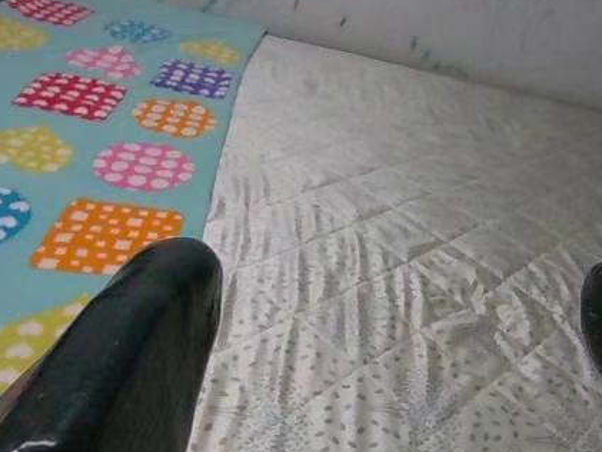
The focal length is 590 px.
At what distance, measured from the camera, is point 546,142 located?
1.199 meters

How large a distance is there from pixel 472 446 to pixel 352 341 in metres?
0.158

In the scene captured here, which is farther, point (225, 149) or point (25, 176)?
point (225, 149)

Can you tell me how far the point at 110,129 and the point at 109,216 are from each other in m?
0.221

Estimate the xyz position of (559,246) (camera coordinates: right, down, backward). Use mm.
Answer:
(389, 31, -835)

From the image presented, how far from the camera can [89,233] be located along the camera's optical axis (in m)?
0.677

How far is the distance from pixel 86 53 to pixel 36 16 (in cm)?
16.7

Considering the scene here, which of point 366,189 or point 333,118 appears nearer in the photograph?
point 366,189

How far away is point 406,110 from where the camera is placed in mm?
1184

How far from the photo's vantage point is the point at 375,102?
118.7 centimetres

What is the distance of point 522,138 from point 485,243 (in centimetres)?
48.4

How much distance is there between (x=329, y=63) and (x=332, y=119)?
310mm

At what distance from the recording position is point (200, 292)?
0.300 feet

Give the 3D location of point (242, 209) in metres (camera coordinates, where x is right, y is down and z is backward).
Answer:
(-0.073, -0.021, -0.770)

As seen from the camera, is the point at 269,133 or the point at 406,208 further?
the point at 269,133

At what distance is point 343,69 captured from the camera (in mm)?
1317

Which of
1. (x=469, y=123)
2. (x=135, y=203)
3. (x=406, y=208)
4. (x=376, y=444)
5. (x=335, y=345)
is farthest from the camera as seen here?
(x=469, y=123)

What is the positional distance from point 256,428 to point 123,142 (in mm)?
512

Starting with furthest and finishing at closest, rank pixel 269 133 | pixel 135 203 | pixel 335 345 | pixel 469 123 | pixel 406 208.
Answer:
pixel 469 123 > pixel 269 133 > pixel 406 208 > pixel 135 203 > pixel 335 345

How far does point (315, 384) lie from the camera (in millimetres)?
542

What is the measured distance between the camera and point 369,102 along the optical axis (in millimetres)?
1179

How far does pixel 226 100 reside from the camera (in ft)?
3.415

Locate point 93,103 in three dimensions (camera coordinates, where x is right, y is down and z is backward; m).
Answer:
(-0.311, -0.186, -0.933)
